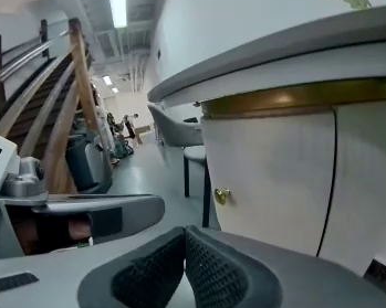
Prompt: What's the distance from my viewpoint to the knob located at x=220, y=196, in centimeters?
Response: 25.2 centimeters

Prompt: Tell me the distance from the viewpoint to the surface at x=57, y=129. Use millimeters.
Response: 1205 millimeters

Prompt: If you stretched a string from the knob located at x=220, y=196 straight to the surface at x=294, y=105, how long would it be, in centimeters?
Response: 16.2 centimeters

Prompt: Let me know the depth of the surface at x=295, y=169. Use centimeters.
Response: 16.7 centimeters

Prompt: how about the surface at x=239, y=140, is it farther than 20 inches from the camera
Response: nope

